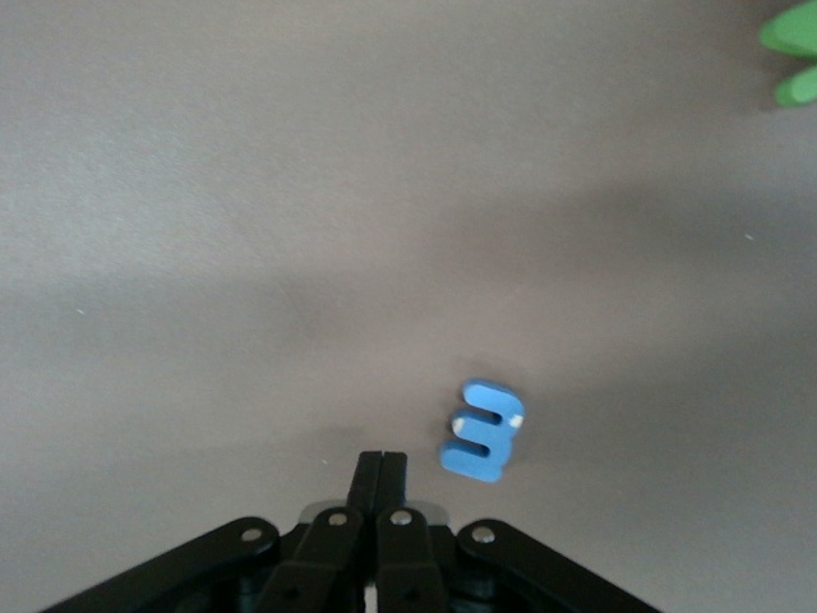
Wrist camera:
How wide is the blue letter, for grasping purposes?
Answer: about 25 millimeters
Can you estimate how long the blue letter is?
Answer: about 38 millimeters
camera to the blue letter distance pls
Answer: about 186 millimeters
